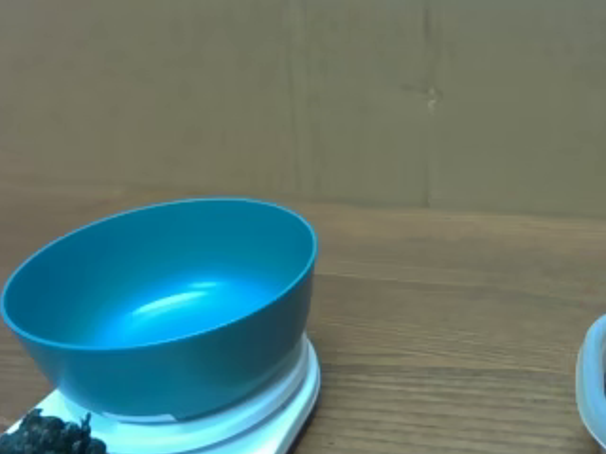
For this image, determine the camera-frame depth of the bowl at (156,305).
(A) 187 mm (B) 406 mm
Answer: (B)
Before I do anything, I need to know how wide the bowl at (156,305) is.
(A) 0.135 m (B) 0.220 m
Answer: (A)
